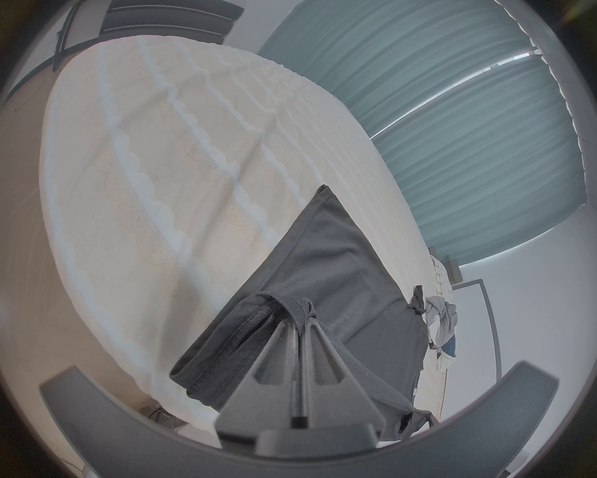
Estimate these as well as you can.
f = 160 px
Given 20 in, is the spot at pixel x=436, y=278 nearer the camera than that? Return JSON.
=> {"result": false}
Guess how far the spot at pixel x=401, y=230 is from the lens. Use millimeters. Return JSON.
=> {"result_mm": 574}
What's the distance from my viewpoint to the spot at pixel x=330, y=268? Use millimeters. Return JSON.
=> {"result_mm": 199}
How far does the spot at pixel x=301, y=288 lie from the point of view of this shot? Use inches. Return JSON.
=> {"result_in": 6.2}
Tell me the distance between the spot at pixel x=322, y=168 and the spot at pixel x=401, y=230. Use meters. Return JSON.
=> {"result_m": 0.480}
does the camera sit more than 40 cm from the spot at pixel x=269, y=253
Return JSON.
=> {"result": false}
